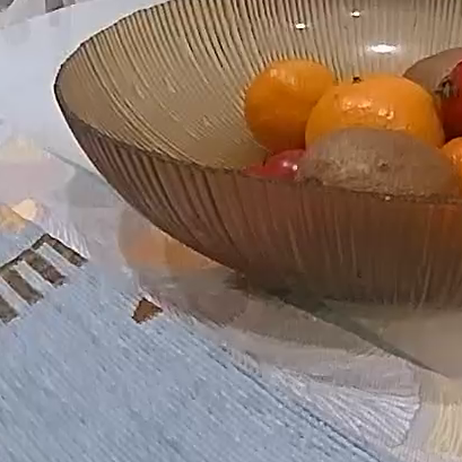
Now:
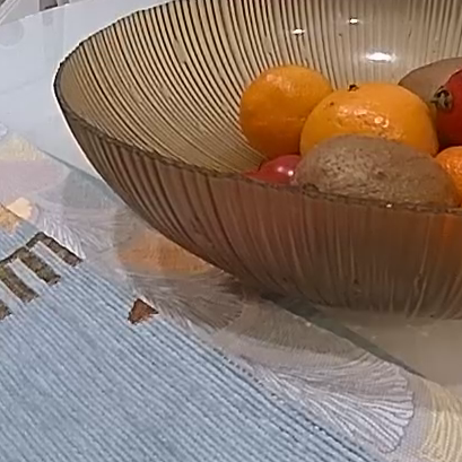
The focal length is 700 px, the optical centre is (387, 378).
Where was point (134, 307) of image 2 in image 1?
[139, 306]
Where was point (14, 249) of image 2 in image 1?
[19, 250]
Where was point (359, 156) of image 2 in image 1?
[363, 148]
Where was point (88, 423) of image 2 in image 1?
[93, 422]
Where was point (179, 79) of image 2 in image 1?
[182, 76]
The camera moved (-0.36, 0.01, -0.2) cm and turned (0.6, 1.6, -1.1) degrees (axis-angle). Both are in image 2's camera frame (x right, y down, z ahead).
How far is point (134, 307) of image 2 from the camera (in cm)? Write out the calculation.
Match in image 1: (139, 306)
Lens distortion: too large to triangulate
Estimated depth ≈ 20.1 cm
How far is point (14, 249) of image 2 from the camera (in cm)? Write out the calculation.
Match in image 1: (19, 250)
Lens distortion: too large to triangulate
Estimated depth ≈ 22.4 cm
